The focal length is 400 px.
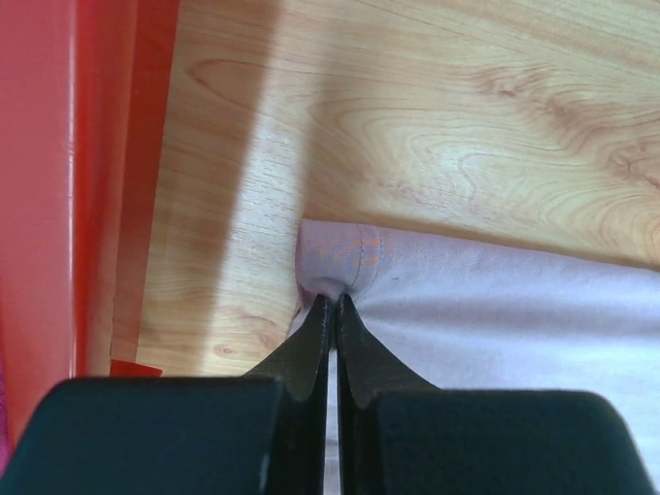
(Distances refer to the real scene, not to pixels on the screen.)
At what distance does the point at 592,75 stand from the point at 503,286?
0.072 meters

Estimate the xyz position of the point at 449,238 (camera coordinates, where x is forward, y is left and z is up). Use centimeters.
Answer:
(14.0, -3.9, 0.4)

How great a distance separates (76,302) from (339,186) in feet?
0.282

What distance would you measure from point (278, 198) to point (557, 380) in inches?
5.39

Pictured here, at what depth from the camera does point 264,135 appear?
0.126 metres

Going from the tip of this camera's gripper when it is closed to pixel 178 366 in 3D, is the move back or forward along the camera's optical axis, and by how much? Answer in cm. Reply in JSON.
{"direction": "forward", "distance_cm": 2.2}

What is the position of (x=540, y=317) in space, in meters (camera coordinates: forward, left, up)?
(0.151, -0.077, -0.025)

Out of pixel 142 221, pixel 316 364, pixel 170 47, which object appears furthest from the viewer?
pixel 142 221

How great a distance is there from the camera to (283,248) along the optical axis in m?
0.144

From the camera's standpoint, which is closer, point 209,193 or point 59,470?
point 59,470

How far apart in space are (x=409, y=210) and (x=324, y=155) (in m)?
0.034

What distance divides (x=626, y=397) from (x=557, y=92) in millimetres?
135

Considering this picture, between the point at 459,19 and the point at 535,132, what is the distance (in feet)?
0.135

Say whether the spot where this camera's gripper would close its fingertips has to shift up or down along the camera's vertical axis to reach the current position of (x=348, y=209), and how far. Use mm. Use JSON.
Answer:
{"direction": "up", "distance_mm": 34}

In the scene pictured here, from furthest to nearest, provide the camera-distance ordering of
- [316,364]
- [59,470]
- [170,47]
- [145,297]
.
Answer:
[145,297]
[170,47]
[316,364]
[59,470]

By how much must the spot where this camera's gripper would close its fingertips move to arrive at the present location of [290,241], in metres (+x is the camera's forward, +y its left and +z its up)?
(-0.006, 0.015, 0.023)

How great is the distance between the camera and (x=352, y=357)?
0.296 feet

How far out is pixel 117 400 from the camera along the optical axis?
32 mm

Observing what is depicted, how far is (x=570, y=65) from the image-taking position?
4.51 inches

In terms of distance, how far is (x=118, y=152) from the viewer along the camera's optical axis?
2.39 inches

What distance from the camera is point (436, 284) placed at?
145 millimetres

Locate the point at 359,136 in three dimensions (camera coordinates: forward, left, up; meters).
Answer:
(0.125, -0.007, 0.036)

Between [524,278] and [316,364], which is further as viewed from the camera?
[524,278]

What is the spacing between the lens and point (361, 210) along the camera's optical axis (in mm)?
137

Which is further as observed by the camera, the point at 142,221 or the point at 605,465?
the point at 142,221

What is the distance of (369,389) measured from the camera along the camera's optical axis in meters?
0.071

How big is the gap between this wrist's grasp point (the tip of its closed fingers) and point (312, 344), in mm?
52
